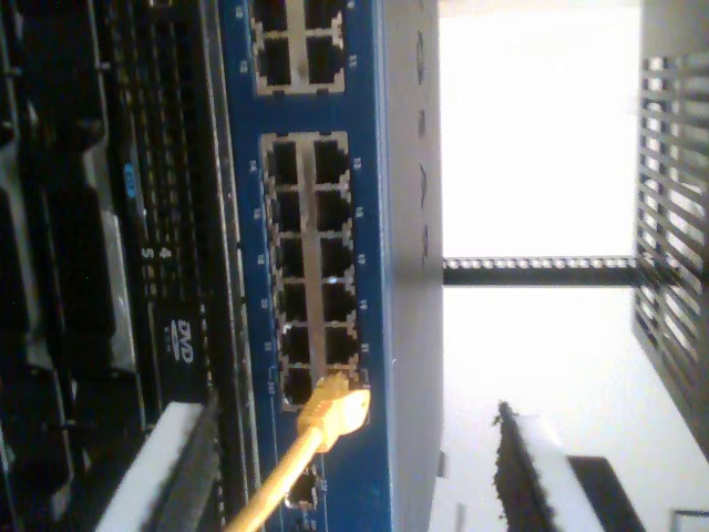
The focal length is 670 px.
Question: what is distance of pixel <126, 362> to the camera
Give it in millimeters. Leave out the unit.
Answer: 208

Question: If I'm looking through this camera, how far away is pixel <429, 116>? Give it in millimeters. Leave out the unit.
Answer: 332

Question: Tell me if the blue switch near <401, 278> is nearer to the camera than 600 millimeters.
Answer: Yes.

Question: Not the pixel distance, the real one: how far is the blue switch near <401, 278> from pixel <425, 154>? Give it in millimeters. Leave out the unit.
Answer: 103

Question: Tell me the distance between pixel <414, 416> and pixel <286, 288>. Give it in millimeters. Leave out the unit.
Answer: 98

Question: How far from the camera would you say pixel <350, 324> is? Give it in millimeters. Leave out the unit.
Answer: 207

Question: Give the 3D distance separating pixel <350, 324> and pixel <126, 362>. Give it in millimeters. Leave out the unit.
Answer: 70

